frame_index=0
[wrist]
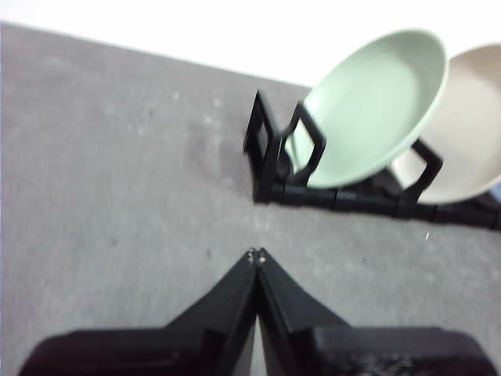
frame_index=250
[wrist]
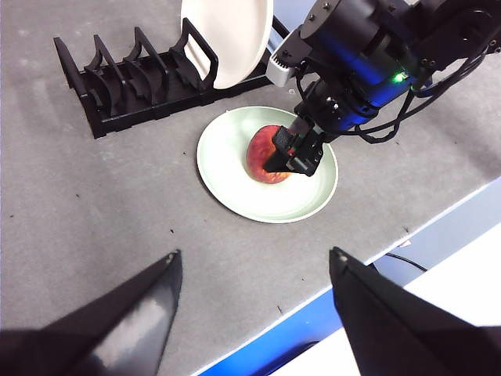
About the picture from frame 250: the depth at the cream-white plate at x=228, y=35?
Roughly 540 mm from the viewpoint.
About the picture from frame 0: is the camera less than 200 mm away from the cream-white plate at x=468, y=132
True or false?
false
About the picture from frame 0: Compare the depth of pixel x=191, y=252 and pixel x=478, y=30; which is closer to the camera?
pixel x=191, y=252
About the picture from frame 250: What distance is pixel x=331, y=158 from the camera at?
Looks like 521 mm.
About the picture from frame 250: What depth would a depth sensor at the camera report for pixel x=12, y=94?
Pixel x=12, y=94 sits about 507 mm away.
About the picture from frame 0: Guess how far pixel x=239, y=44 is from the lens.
It's roughly 697 mm from the lens.
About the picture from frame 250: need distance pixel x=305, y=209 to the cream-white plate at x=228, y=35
288 mm or so.
